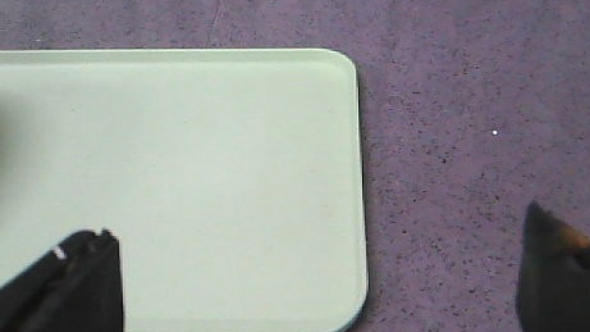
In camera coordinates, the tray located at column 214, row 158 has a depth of 42.9 cm.
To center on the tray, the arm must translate left.
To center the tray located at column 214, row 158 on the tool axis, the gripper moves 6.6 cm left and 11.8 cm down.
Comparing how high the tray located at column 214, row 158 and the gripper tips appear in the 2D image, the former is higher.
